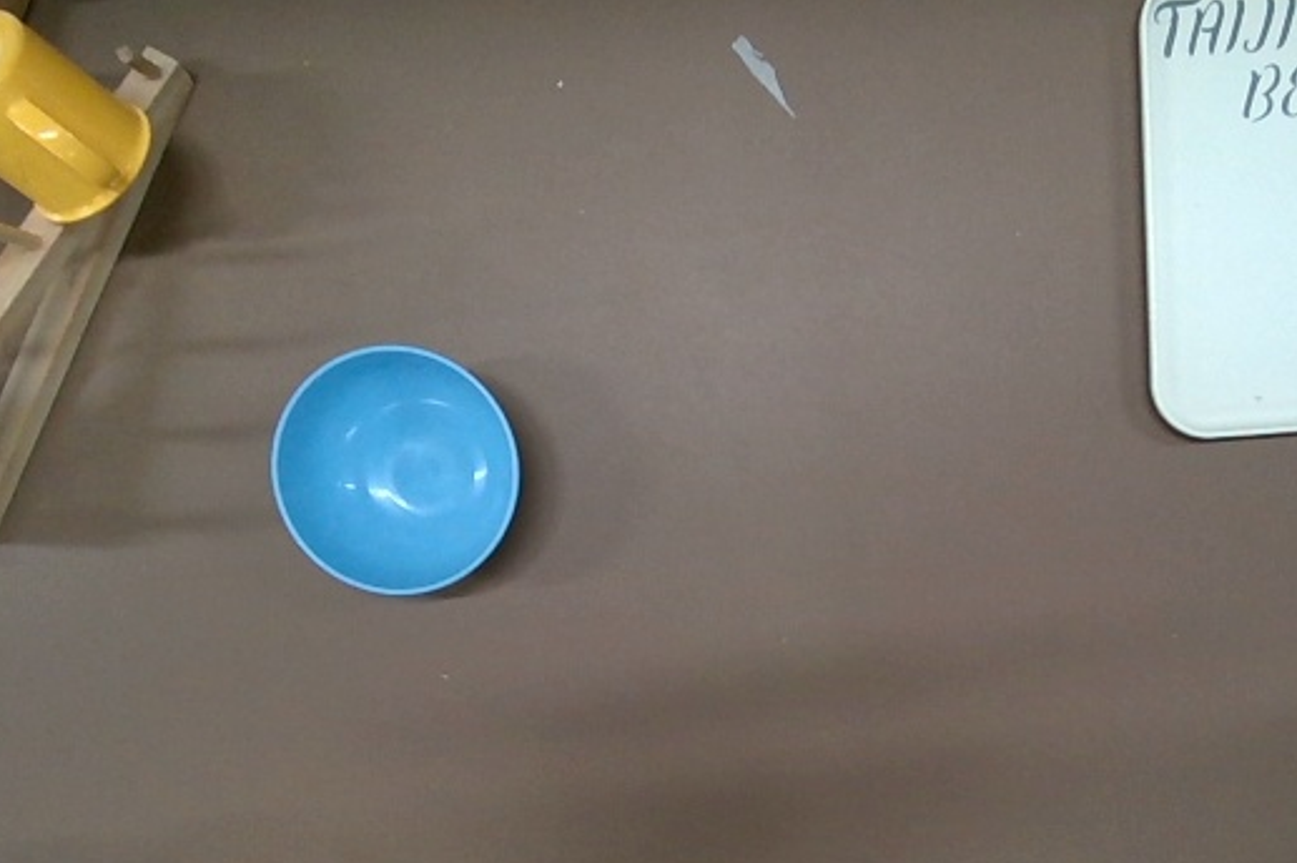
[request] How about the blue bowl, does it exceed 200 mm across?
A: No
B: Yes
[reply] A
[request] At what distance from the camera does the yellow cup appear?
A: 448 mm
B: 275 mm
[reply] A
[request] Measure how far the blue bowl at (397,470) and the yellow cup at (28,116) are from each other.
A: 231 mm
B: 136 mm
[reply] A
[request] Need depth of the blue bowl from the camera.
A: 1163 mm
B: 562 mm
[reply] B
